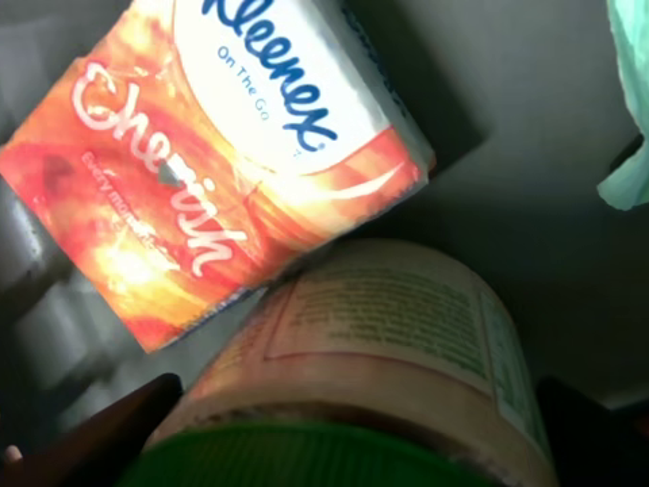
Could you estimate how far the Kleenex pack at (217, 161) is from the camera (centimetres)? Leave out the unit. 7.7
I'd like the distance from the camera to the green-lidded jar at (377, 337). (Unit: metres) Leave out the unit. 0.070
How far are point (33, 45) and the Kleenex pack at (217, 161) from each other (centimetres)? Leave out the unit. 6.8
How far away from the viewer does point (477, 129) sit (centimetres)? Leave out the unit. 8.9
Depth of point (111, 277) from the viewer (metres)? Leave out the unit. 0.090
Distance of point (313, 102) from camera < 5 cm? nope
